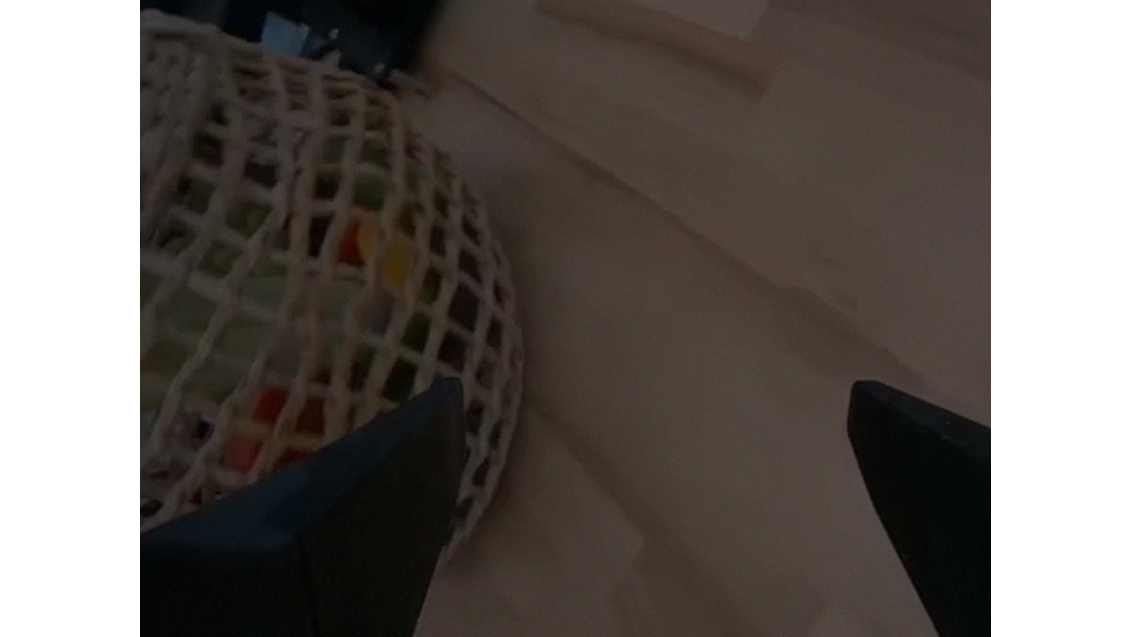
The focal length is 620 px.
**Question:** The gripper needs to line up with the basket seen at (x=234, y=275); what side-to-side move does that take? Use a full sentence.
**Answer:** The lateral move that lines the hand up with the basket seen at (x=234, y=275) is 16.3 cm left.

